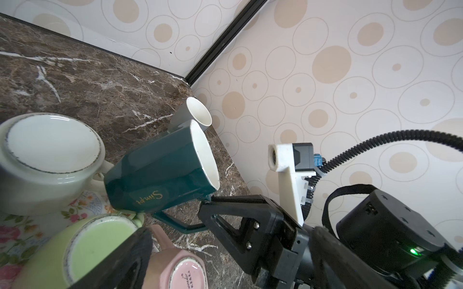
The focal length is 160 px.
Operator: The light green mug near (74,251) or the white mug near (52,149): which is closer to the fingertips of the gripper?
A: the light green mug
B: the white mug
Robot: A
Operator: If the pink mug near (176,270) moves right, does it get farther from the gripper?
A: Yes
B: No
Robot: B
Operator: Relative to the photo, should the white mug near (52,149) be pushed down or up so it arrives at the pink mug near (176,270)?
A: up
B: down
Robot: B
